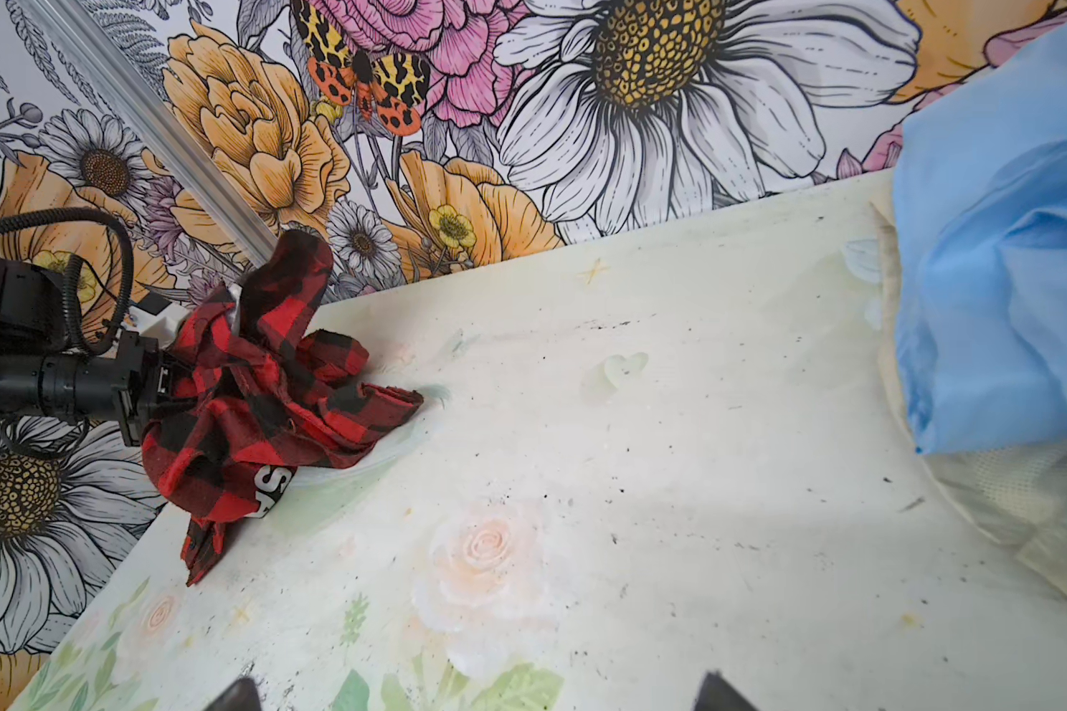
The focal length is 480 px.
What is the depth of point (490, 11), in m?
0.402
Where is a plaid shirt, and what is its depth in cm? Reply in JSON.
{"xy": [282, 408], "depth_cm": 44.3}
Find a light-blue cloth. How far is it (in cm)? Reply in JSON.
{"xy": [1037, 168], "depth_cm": 18.5}
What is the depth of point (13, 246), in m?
0.568
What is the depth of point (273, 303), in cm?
46.5
